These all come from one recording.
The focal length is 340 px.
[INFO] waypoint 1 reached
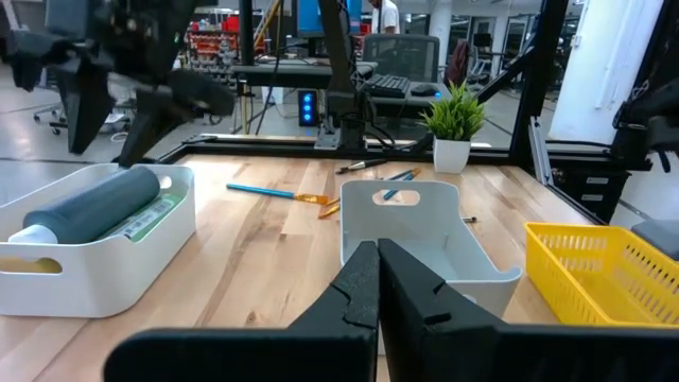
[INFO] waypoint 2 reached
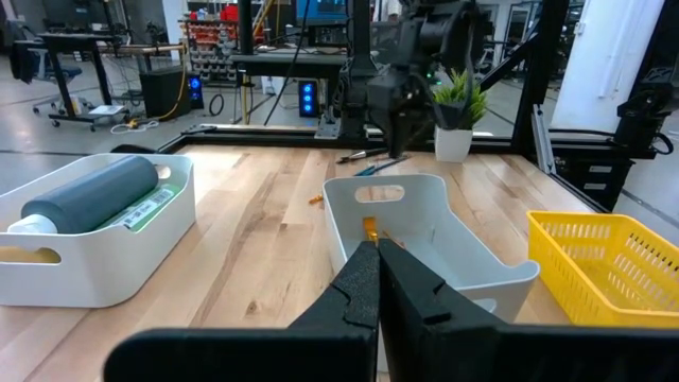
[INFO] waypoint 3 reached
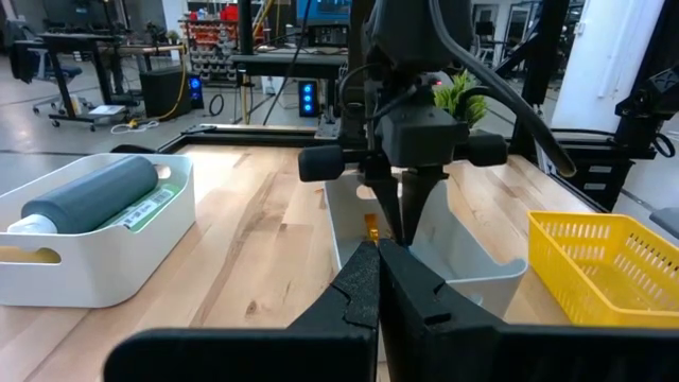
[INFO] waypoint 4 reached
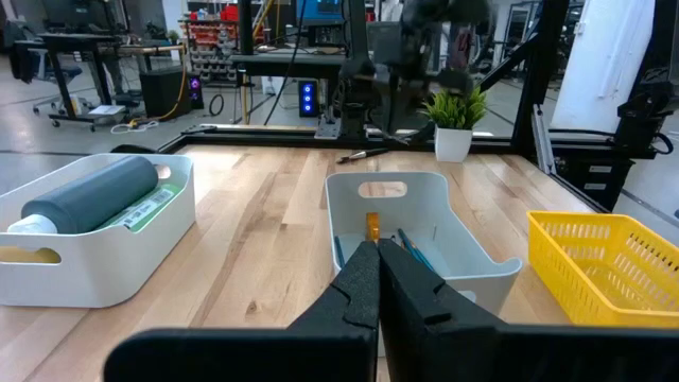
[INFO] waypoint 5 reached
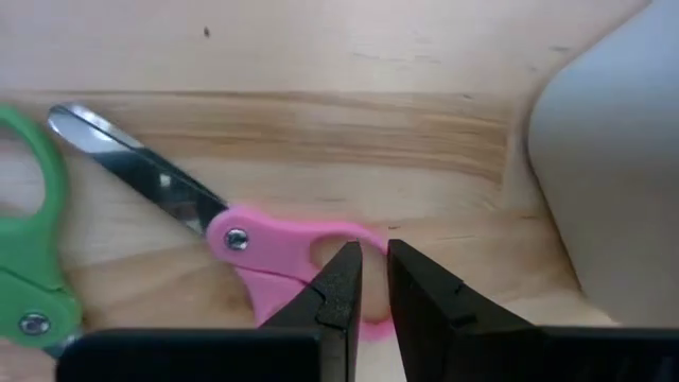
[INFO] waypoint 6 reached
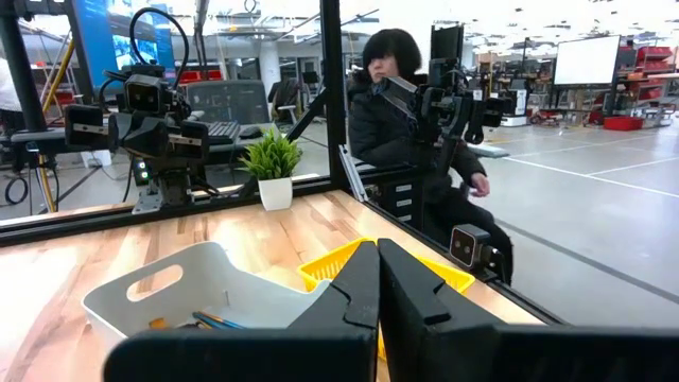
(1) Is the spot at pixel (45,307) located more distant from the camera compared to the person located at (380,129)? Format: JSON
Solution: {"answer": false}
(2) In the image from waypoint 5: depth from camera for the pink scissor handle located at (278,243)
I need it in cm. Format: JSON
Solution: {"answer_cm": 10.4}
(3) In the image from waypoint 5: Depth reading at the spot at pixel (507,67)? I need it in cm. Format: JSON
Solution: {"answer_cm": 10.9}
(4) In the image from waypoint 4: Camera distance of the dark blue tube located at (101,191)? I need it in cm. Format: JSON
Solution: {"answer_cm": 33.5}
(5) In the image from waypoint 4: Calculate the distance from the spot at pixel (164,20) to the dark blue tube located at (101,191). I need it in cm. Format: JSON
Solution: {"answer_cm": 387.4}
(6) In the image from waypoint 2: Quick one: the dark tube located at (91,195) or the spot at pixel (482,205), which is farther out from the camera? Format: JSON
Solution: {"answer": "spot at pixel (482,205)"}
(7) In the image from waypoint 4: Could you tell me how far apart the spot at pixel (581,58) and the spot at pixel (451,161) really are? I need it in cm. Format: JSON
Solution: {"answer_cm": 236.8}
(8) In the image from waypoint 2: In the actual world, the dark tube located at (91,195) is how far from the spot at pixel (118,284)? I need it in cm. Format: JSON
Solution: {"answer_cm": 9.7}
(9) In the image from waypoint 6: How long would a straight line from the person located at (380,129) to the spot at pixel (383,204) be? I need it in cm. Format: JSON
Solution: {"answer_cm": 23.9}
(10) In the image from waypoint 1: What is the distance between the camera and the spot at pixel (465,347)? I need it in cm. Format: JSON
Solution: {"answer_cm": 4.2}
